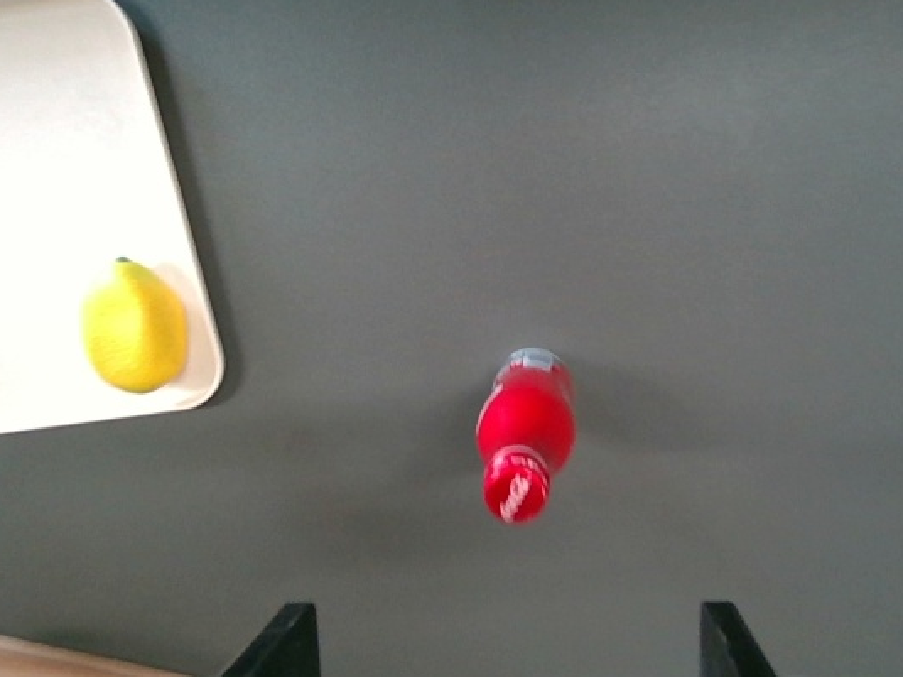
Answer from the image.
**Tell me whether the jaws would still fall short of the bottle @ (525, 431) once pushed 8.9 cm along their axis. Format: JSON**
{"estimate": true}

**Estimate the sideways and vertical offset of the bottle @ (525, 431) from the gripper's line of sight. Use centimeters. Format: JSON Positive means left and down.**
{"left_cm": -0.1, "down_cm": -1.7}

